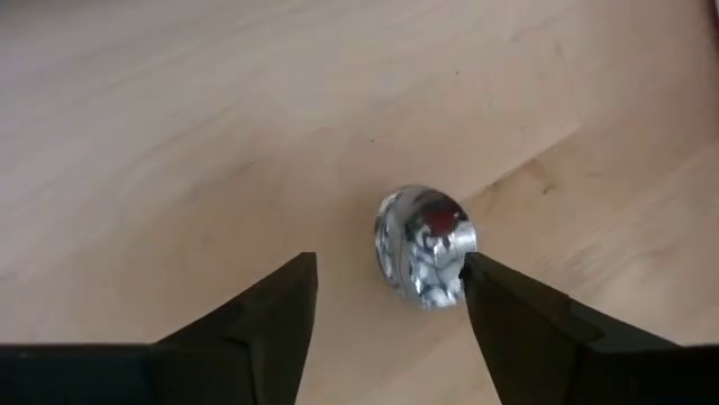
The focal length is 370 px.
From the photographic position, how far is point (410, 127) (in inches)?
5.19

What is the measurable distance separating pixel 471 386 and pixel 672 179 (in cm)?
14.8

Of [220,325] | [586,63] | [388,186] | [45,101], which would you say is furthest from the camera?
[586,63]

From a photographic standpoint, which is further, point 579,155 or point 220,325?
point 579,155

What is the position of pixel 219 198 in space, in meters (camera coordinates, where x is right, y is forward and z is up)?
(-0.045, 0.114, 0.002)

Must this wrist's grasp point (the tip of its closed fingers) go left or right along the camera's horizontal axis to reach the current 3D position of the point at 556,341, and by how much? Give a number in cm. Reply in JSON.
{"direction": "right", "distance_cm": 2.4}

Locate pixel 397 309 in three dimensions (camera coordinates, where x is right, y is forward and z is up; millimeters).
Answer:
(13, 140, -40)

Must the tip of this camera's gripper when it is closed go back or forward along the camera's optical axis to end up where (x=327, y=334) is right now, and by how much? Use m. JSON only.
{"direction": "forward", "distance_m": 0.022}

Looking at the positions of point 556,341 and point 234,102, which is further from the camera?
point 234,102

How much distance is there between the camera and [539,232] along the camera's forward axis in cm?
15.9

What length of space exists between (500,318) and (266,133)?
3.37 inches

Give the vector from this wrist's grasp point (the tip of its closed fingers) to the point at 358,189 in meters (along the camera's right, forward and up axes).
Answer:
(-0.011, 0.019, 0.025)

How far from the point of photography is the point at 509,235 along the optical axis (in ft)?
0.503

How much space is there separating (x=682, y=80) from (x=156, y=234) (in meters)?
0.241

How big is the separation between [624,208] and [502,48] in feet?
0.334

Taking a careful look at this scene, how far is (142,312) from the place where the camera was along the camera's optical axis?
11.0cm

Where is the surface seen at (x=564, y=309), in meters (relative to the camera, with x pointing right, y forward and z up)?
(0.038, 0.068, -0.020)

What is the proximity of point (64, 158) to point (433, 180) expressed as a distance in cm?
11.6

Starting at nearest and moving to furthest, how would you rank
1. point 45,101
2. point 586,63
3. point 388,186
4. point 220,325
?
1. point 220,325
2. point 45,101
3. point 388,186
4. point 586,63

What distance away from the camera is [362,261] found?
13.2cm

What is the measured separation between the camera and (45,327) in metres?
0.103

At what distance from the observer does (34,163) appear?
9.7 centimetres

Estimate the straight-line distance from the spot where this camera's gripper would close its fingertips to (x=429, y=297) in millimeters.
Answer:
19

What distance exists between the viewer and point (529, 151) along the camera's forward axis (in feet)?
0.496

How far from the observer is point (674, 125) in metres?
0.180

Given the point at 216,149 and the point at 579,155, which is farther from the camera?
the point at 579,155

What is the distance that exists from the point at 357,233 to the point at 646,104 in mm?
155
